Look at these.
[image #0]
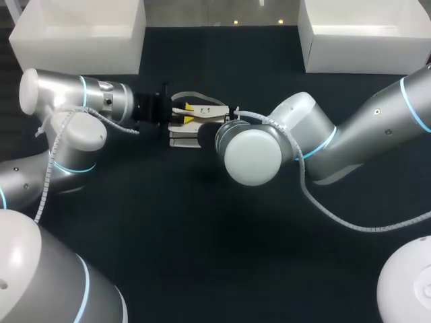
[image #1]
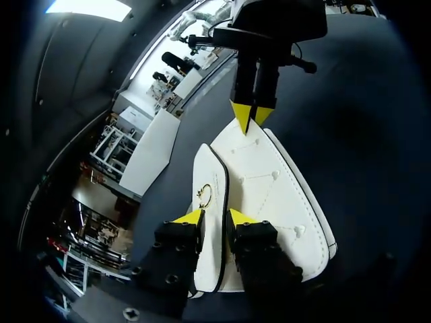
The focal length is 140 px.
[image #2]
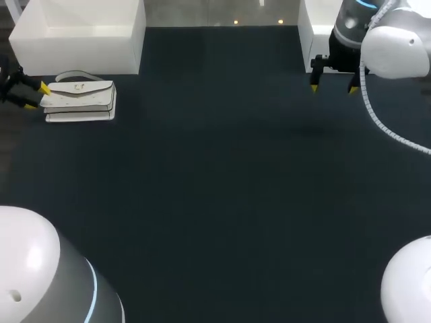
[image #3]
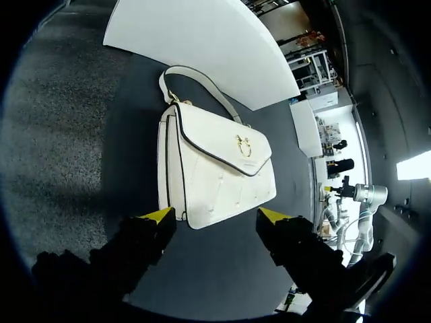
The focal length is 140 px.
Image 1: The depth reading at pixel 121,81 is 13ft.
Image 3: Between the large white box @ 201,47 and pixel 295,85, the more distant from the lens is pixel 295,85.
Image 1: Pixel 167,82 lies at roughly 15ft from the camera.
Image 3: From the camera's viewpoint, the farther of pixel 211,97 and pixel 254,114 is pixel 254,114.
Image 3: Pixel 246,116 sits 1ft from the camera.
